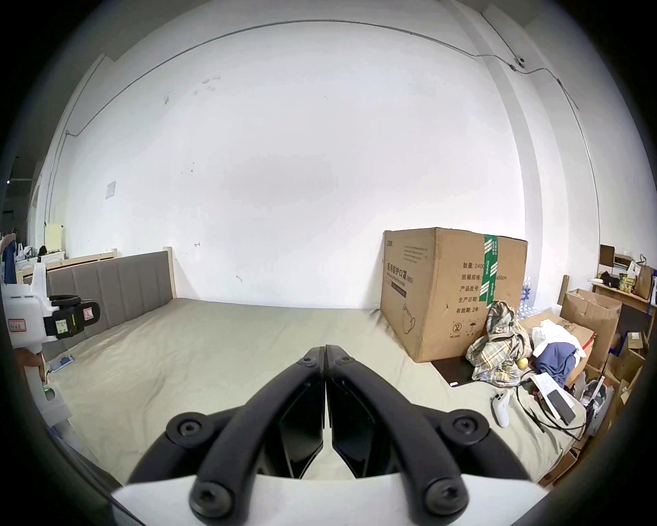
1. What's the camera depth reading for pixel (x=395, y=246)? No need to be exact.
Maybe 39 in.
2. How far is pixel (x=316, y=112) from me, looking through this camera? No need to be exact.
The camera is 41 in from pixel (x=316, y=112).
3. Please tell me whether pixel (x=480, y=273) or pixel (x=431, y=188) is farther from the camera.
That's pixel (x=431, y=188).
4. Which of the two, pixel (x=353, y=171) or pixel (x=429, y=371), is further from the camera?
The more distant is pixel (x=353, y=171).
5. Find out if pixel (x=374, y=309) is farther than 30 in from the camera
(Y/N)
Y
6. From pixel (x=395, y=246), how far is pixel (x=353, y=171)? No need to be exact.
approx 21 in
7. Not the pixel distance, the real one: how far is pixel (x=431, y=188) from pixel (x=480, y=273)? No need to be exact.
Close to 31 in.
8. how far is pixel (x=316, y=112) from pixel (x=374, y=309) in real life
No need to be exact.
Looks like 54 in.
